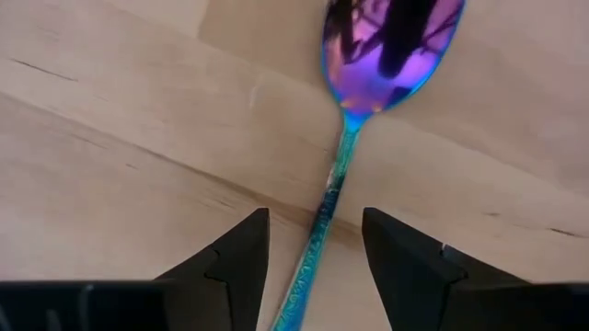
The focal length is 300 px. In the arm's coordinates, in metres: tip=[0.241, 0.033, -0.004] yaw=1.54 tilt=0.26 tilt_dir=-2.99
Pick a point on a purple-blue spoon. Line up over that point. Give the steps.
Purple-blue spoon: pixel (369, 83)
Spot straight below the gripper: (320, 212)
Error right in the picture ≈ 0.017 m
Error up in the picture ≈ 0.048 m
Picture right, in the arm's axes = (cos(yaw), sin(yaw)) = (cos(1.54), sin(1.54)) = (0.031, 1.000)
Picture up, in the arm's axes = (-sin(yaw), cos(yaw)) = (-1.000, 0.031)
Move = error right × picture right + error up × picture up = 0.017 × (0.031, 1.000) + 0.048 × (-1.000, 0.031) = (-0.047, 0.018) m
Target = tip + move = (0.241, 0.033) + (-0.047, 0.018) = (0.194, 0.051) m
Distance to move = √((-0.047)² + 0.018²) = 0.050 m
Lined up already (within 0.02 m)? 0.050 ≥ 0.02, so no
